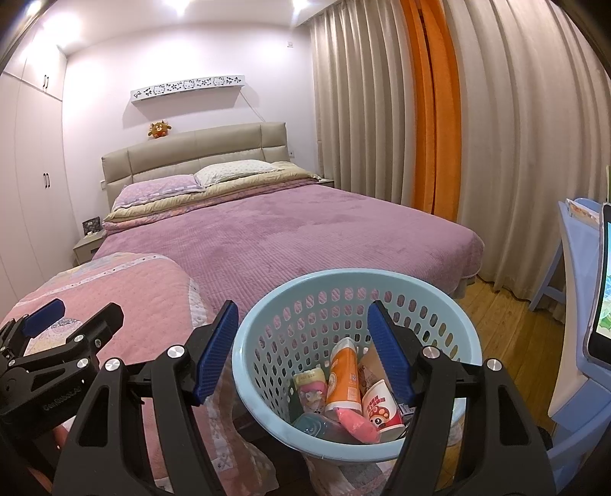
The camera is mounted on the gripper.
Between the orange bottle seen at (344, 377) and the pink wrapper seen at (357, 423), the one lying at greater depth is the orange bottle.
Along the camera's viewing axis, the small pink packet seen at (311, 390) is 29.8 centimeters out.
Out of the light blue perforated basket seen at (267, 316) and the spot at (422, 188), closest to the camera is the light blue perforated basket seen at (267, 316).
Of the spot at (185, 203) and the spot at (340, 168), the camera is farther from the spot at (340, 168).
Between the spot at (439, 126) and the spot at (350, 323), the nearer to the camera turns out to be the spot at (350, 323).
